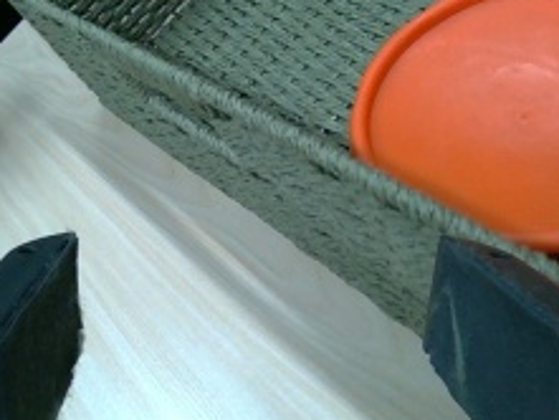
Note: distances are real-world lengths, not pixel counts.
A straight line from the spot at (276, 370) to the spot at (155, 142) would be 7.2 inches long.
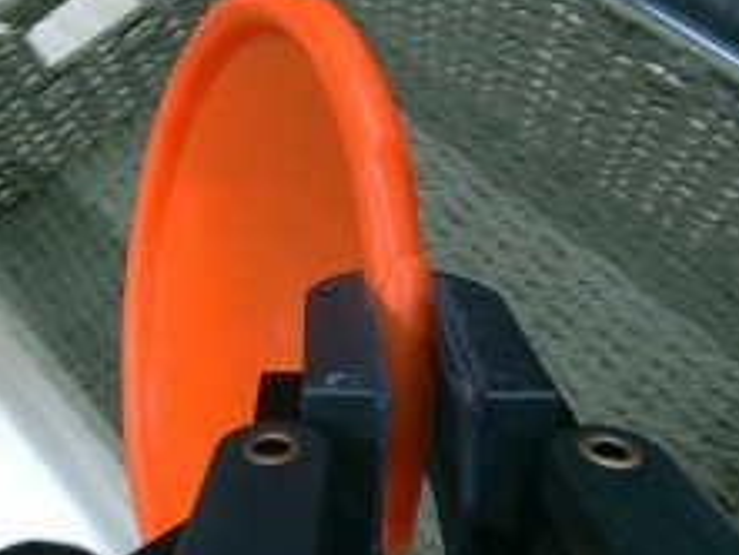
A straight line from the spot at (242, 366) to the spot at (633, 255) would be 9.5 inches long.
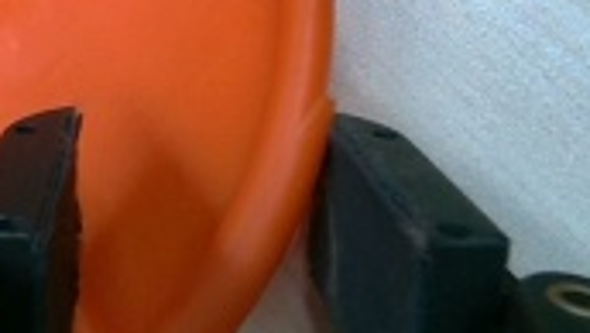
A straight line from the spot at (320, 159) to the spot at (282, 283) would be 1.3 inches long.
